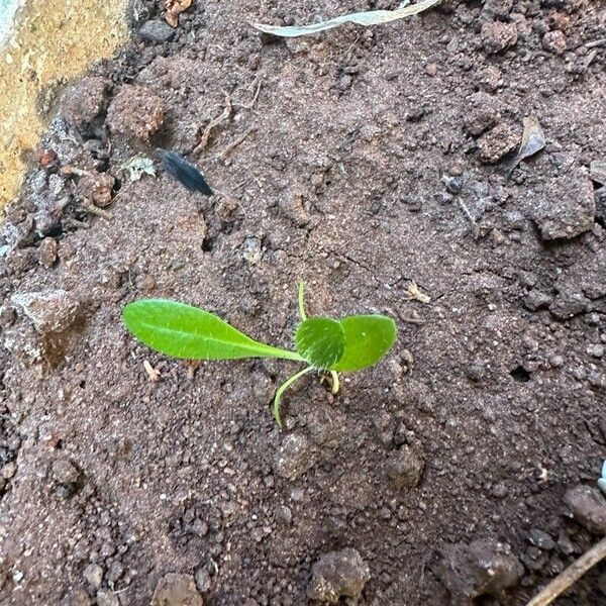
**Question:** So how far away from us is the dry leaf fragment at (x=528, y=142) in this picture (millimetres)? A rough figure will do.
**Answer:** 201

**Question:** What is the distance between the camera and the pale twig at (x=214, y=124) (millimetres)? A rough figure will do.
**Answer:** 218

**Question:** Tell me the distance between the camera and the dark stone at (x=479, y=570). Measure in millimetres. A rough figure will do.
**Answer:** 166

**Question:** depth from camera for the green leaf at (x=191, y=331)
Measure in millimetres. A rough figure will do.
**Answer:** 183

